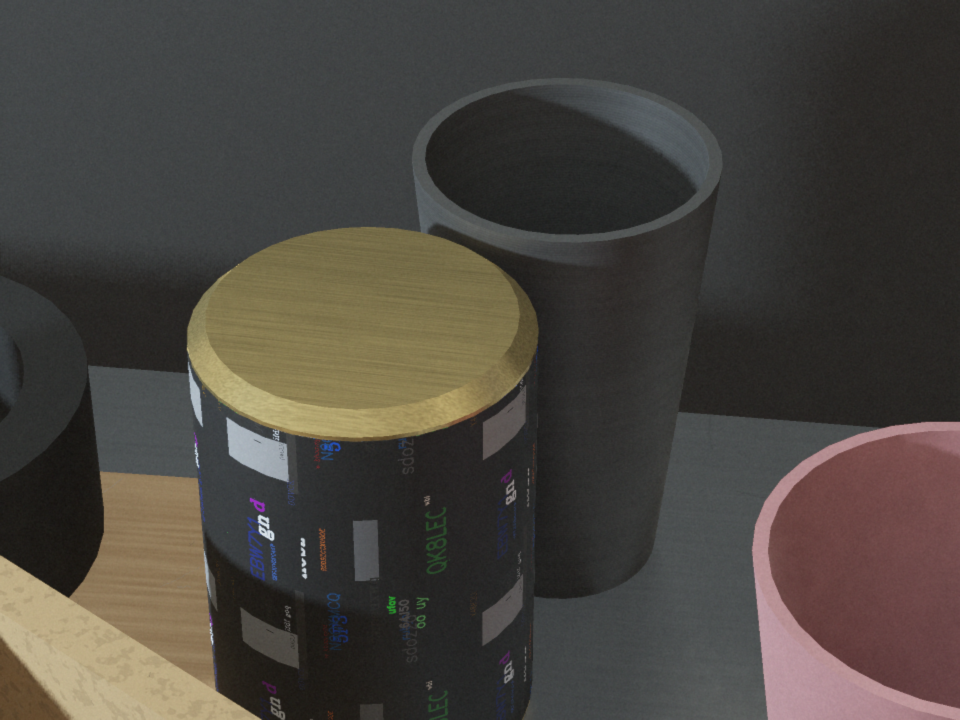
Input: Please identify which of point <232, 413> and point <101, 378> is nearest the camera.
Output: Point <232, 413>.
Input: What is the distance between the camera and the can @ <368, 479>? Round it.
Output: 20 inches.
Input: Find the depth of the cup @ <586, 290>. Round it.
Output: 22 inches.
Input: Is point <548, 190> at less than 11 inches from the camera? Return a boolean.
Output: False
Input: Work out how far point <511, 142> is from the camera's viewpoint. Round it.
Output: 24 inches.
Input: How far would I have to move to get from point <313, 666> to the can @ <368, 479> in a straight line? Round it.
Output: 2 inches.
Input: Give the depth of point <66, 509> relative to the camera. Round it.
Output: 24 inches.
Input: Report the depth value at point <407, 288>. Round it.
Output: 21 inches.
